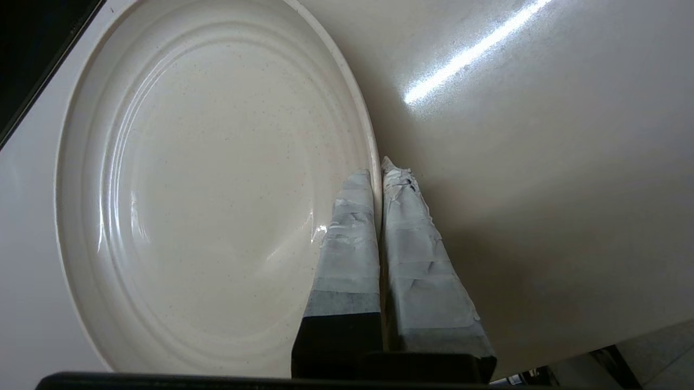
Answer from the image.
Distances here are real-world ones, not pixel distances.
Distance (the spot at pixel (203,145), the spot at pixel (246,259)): 0.067 m.
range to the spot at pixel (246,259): 0.191 m.
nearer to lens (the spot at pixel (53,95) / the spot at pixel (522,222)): The spot at pixel (522,222).
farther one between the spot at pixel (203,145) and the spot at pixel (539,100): The spot at pixel (203,145).
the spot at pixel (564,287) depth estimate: 0.141 m.
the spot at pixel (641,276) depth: 0.130 m.
